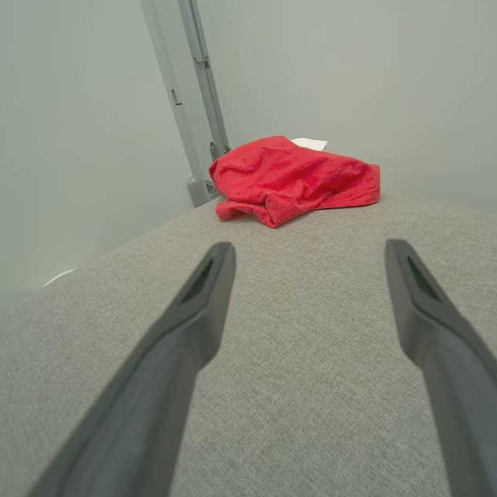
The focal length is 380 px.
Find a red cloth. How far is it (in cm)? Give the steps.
Pixel: (281, 179)
Edge pixels: (224, 194), (358, 160)
Apparent size = √((358 − 224)² + (194 − 160)²) = 138 px
Real size ≈ 17.5 cm
Distance = focal length × real size / apparent size = 380 × 17.5 / 138 = 48.2 cm
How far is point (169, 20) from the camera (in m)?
1.03
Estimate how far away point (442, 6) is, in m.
0.62
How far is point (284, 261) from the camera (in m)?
0.36
